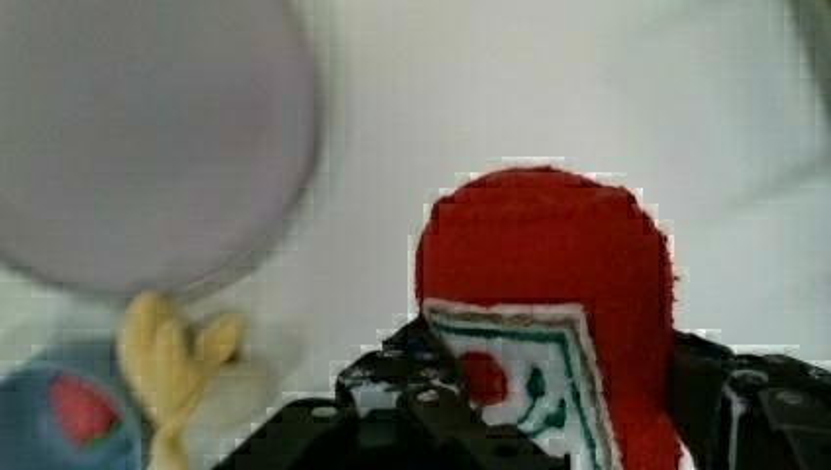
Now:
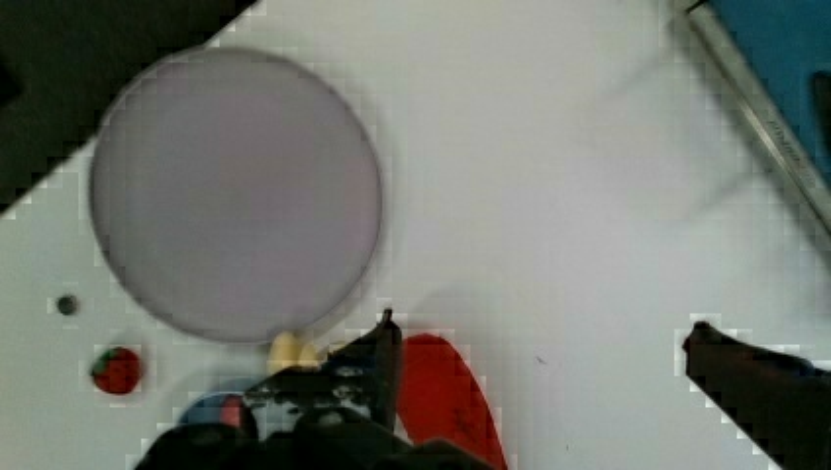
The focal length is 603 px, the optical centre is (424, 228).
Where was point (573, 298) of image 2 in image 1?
hidden
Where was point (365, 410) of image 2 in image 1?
on the gripper
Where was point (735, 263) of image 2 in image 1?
out of view
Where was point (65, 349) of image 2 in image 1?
out of view
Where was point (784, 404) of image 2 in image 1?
on the gripper
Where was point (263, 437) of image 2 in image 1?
on the gripper
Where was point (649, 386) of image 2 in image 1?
out of view
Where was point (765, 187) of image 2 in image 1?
out of view
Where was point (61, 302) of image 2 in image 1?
out of view
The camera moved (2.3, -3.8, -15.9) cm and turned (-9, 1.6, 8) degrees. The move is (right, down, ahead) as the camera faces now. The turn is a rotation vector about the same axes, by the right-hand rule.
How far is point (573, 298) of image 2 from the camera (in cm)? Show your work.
Same point in image 1: hidden, so can't triangulate
Depth: about 50.1 cm
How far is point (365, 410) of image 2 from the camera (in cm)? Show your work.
Same point in image 1: it moves with the camera, so can't triangulate
Depth: about 10.9 cm
